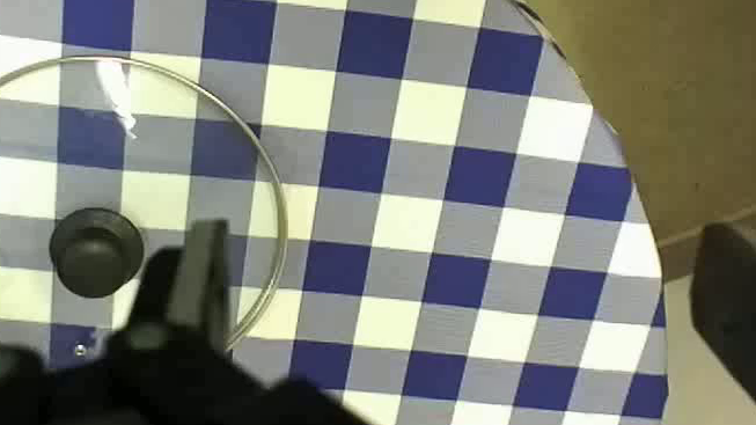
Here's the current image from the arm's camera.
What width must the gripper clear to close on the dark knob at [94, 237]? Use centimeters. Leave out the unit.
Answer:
5.5
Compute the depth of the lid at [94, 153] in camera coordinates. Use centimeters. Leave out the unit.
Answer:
55.6
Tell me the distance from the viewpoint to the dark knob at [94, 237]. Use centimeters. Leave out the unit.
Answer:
52.2
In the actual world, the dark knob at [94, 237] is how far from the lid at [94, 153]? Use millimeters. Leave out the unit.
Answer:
63
